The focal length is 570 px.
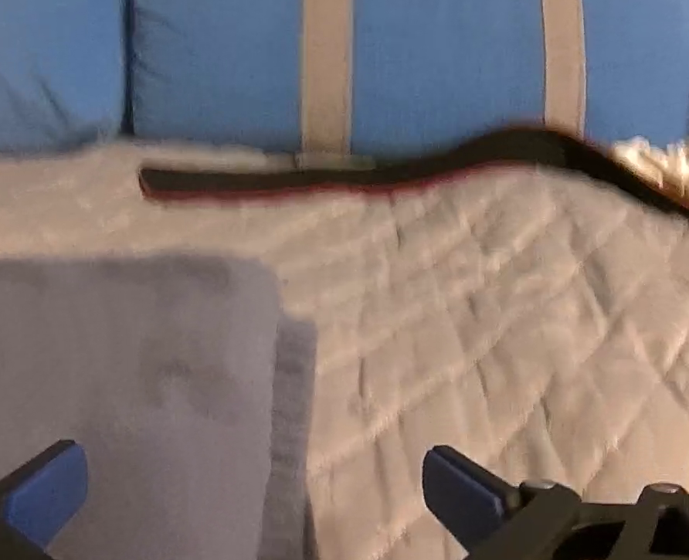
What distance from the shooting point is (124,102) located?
516 millimetres

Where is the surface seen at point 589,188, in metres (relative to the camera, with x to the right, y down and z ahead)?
(0.207, -0.077, 0.448)

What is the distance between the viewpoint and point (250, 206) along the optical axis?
43.5 cm

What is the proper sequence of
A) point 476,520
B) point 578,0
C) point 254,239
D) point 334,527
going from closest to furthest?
1. point 476,520
2. point 334,527
3. point 254,239
4. point 578,0

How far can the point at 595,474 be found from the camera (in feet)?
0.70

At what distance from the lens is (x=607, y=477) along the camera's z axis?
8.29 inches

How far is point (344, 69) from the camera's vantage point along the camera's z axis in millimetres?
481

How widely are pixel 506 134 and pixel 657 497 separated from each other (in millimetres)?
425

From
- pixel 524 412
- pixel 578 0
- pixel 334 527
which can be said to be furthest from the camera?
pixel 578 0

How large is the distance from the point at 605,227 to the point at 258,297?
0.30m

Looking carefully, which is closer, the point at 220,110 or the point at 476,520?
the point at 476,520

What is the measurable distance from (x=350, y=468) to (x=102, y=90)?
1.439ft

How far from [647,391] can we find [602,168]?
0.27 metres

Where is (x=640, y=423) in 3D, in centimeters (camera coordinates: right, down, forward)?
(14.0, 6.3, 23.7)

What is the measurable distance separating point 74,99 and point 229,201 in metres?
0.20

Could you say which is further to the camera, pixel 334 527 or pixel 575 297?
pixel 575 297

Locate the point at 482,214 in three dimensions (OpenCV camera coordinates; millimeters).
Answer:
(103, -49, 418)

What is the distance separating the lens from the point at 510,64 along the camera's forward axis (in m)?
0.48

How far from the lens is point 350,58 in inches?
18.84

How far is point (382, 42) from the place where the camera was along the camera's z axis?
47.4 cm

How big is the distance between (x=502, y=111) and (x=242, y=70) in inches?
9.20

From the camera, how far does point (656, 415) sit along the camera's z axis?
0.24 meters

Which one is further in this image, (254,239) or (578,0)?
(578,0)
